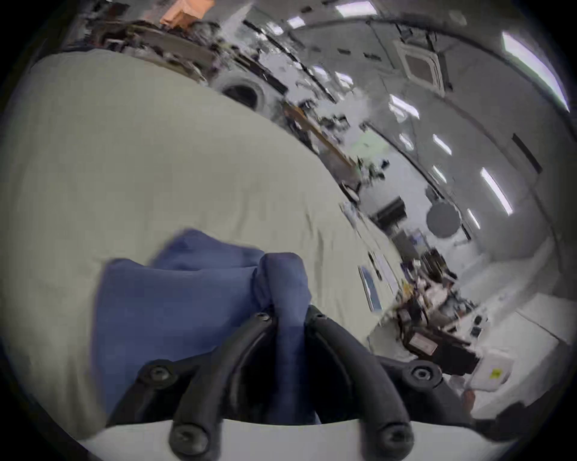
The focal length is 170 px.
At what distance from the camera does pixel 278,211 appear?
36 centimeters
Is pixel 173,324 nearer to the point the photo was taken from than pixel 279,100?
Yes
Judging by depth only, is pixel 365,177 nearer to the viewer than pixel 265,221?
No
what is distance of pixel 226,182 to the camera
28 centimeters
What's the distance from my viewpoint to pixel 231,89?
102 centimeters
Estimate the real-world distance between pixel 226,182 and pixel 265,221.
10 centimeters
